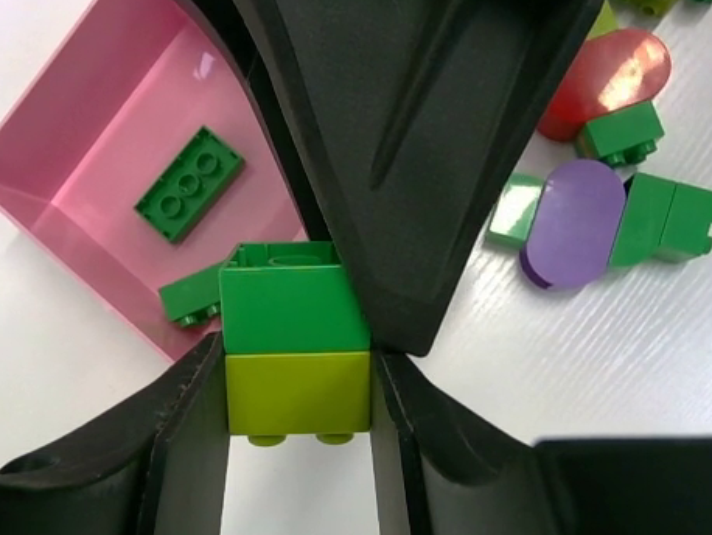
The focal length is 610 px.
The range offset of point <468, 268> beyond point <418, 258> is 0.207 m.
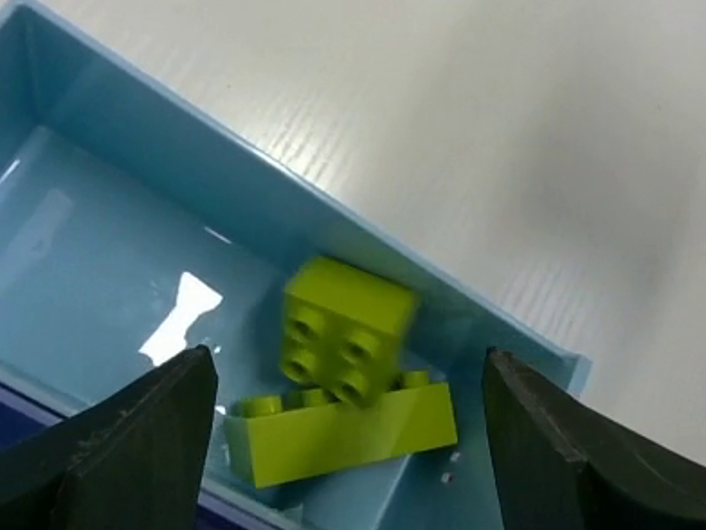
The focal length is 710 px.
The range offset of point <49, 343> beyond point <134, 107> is 0.029 m.
